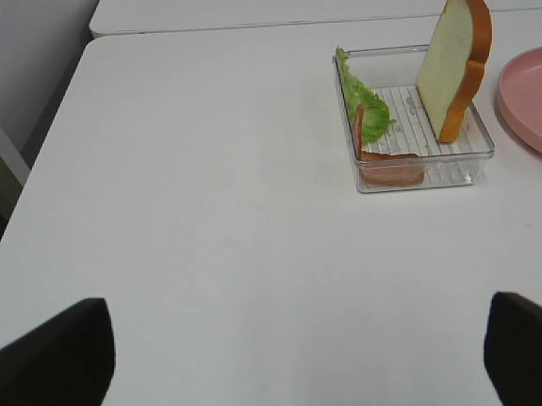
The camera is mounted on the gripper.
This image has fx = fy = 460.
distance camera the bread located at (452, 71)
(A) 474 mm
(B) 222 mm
A
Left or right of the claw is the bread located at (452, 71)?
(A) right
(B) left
A
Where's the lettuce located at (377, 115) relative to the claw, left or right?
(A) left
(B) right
B
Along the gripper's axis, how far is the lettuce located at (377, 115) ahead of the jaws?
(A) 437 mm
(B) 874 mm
A
